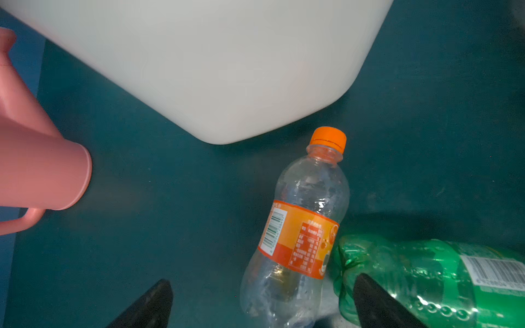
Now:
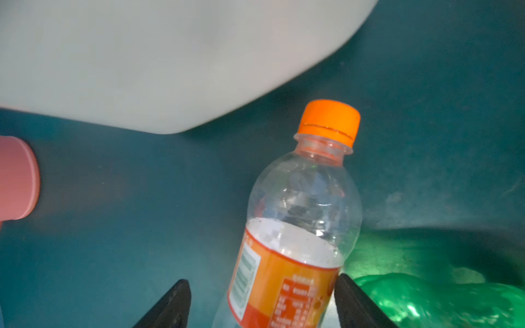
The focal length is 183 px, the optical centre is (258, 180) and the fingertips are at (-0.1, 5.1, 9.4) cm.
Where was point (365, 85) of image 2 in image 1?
[349, 125]
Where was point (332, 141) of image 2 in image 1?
[331, 148]
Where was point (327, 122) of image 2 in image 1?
[327, 137]
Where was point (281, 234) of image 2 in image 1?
[301, 197]
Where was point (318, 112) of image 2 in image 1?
[322, 132]
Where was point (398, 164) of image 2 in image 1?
[372, 174]
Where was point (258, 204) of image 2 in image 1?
[283, 189]
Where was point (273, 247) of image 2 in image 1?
[297, 204]
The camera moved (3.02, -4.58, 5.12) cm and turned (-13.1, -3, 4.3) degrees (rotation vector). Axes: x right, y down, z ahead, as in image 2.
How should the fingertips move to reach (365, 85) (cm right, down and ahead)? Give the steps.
Same point in image 1: (349, 125)
Lens distortion: small
Without the rotation = (349, 125) rotated by (13.1, 3, -4.3) degrees = (366, 64)
Parallax in y = 64 - 85 = -21 px
Pixels from centre = 64 - 180 = -116 px
Depth = (focal length · move down - pixels from centre · move ahead) / parallax = (183 · (-4.58) - (-116) · 5.12) / (-21) = (-838.14 - (-593.92)) / (-21) = -244.22 / (-21) = 11.6 cm
Right of the camera ≈ 6.8 cm
Down from the camera ≈ -5.6 cm
Offset = (right, down, depth) - fingertips = (6.8, -5.6, 11.6) - (-0.1, 5.1, 9.4) = (6.9, -10.7, 2.2) cm
Between the fingers? no
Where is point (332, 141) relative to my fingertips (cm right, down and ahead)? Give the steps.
Same point in image 1: (331, 148)
Lens distortion: small
Without the rotation = (331, 148) rotated by (13.1, 3, -4.3) degrees = (344, 94)
Parallax in y = 94 - 141 = -47 px
Pixels from centre = 94 - 180 = -86 px
Depth = (focal length · move down - pixels from centre · move ahead) / parallax = (183 · (-4.58) - (-86) · 5.12) / (-47) = (-838.14 - (-440.32)) / (-47) = -397.82 / (-47) = 8.5 cm
Right of the camera = (x - centre x) · depth / focal length = (332 - 258) · 8.5 / 183 = 3.4 cm
Down from the camera = (y - centre y) · depth / focal length = (141 - 180) · 8.5 / 183 = -1.8 cm
Offset = (right, down, depth) - fingertips = (3.4, -1.8, 8.5) - (-0.1, 5.1, 9.4) = (3.5, -6.9, -0.9) cm
Between the fingers? no
